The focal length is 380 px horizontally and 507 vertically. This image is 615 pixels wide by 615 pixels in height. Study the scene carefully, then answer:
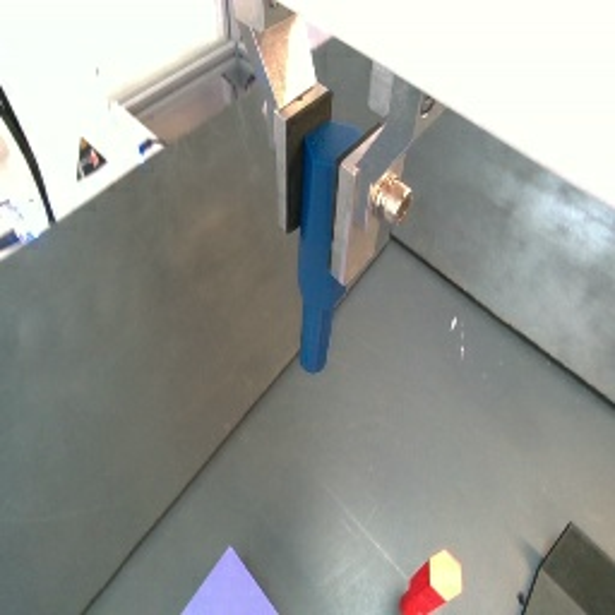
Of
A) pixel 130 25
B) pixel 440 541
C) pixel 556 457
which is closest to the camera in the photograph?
pixel 440 541

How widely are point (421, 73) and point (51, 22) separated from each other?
0.404 meters

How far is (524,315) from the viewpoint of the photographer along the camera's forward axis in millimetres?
442

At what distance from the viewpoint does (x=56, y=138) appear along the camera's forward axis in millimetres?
380

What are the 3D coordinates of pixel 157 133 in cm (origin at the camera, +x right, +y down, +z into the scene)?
(-28.7, -26.6, 75.0)

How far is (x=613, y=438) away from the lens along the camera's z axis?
39.0cm

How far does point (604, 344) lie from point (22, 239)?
2.162 feet

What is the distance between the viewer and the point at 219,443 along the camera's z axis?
372mm

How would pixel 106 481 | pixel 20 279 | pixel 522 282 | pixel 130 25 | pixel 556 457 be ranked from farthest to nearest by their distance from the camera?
pixel 130 25, pixel 522 282, pixel 556 457, pixel 106 481, pixel 20 279

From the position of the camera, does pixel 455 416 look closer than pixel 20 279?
No

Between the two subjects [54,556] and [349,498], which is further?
[349,498]

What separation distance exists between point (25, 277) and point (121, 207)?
0.082 m

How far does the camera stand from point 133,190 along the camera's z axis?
326 mm

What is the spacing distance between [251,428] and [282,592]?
0.119 meters

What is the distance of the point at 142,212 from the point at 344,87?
278 millimetres

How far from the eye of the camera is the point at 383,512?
352mm

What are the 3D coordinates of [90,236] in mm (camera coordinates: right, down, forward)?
(-172, -45, 307)

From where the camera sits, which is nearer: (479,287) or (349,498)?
(349,498)

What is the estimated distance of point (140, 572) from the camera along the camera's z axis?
0.325 meters

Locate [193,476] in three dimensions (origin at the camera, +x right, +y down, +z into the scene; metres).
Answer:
(-0.104, 0.122, 0.365)

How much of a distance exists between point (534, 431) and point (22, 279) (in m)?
0.483

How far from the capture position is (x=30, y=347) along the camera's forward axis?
0.284 m

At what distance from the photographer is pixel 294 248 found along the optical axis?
0.424 meters
